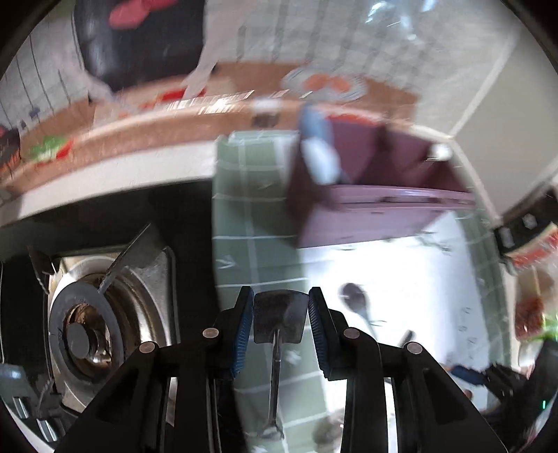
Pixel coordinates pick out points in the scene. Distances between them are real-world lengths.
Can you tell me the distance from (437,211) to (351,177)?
102 millimetres

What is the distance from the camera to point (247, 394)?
0.143 metres

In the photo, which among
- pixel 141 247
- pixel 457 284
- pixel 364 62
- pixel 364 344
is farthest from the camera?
pixel 457 284

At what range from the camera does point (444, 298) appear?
0.699 ft

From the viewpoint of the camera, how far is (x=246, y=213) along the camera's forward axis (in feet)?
0.724

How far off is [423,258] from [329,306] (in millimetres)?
149

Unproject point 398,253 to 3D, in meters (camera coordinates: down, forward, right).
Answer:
(0.022, 0.230, 0.143)

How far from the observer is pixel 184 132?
0.798 feet

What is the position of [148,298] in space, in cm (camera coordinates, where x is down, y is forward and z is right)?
(5.7, 16.3, -12.0)

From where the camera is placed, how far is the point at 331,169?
0.411 feet

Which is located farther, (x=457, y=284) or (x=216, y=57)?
(x=457, y=284)

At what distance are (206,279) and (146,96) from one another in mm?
234

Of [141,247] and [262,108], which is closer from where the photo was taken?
[141,247]

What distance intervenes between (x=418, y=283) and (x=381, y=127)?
0.599ft

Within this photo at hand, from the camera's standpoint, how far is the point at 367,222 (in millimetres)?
175

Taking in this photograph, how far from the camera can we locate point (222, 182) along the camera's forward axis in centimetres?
22.8

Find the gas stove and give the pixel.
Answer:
(91,314)

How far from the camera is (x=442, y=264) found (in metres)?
0.234

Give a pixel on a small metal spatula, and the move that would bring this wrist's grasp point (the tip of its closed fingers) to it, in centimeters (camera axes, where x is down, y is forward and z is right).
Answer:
(278,315), offset (1.4, -0.5, -0.1)

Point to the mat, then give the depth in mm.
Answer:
(251,195), 233 mm
